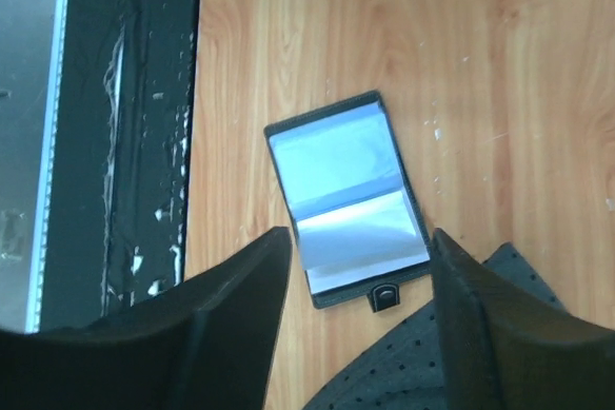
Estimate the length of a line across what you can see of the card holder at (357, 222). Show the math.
True size ≈ 17.1 cm
Opposite edges: (324, 108), (382, 309)
Size in pixels = √((382 - 324)² + (309 - 108)²) = 209 px
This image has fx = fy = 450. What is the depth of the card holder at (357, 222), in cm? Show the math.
Depth = focal length × true size / size in pixels = 450 × 17.1 / 209 = 36.8 cm
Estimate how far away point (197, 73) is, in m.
0.399
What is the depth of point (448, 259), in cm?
11.8
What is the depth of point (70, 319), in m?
0.374
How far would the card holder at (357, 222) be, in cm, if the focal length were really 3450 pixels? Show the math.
Depth = focal length × true size / size in pixels = 3450 × 17.1 / 209 = 282.3 cm
